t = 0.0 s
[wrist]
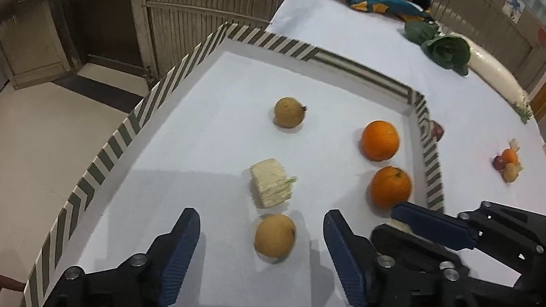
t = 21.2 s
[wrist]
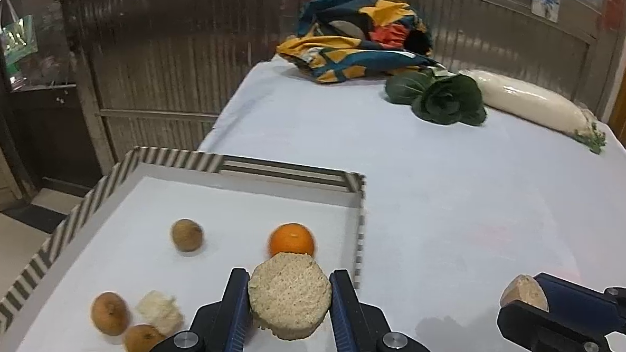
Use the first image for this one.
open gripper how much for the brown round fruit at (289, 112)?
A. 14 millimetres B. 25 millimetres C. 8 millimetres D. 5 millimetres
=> B. 25 millimetres
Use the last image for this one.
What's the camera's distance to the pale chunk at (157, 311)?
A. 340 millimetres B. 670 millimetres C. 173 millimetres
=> C. 173 millimetres
